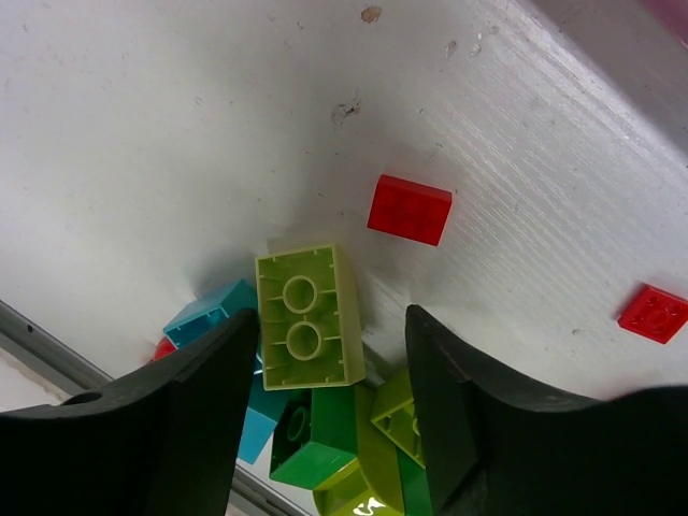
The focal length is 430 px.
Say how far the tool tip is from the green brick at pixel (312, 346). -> I'd put it at 12 millimetres.
